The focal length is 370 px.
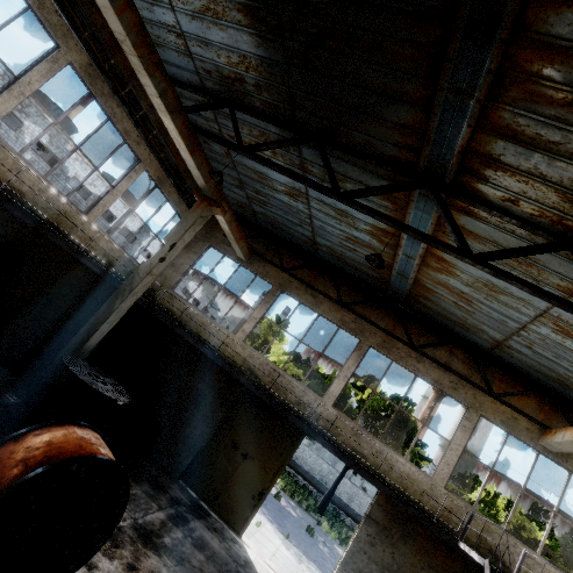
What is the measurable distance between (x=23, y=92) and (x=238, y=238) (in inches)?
306

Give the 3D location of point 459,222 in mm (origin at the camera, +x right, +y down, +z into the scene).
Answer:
(4024, -1513, 8599)

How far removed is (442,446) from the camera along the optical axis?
48.8 metres

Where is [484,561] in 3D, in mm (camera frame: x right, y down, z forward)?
(3844, 5332, 7565)

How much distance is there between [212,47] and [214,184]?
12.7ft

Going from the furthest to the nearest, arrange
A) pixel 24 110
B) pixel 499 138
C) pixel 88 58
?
pixel 24 110, pixel 88 58, pixel 499 138

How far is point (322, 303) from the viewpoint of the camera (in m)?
14.7

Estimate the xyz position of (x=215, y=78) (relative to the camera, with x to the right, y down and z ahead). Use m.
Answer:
(-1.86, -5.49, 9.47)

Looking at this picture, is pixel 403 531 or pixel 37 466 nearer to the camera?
pixel 37 466

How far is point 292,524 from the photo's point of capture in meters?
19.8

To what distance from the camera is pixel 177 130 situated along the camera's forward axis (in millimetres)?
9205

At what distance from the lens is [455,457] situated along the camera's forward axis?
1210cm

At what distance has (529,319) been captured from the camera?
1000 centimetres

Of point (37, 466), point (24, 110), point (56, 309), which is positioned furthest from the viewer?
point (24, 110)

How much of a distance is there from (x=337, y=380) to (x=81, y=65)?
40.4ft

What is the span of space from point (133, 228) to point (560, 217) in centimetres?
4425

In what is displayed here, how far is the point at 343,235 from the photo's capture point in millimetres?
12619

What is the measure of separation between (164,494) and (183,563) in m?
2.81

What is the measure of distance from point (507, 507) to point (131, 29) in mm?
26030

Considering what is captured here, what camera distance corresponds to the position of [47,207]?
421 inches

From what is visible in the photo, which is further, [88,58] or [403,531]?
[403,531]

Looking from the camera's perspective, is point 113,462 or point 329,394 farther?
point 329,394

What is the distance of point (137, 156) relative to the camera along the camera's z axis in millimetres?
12382
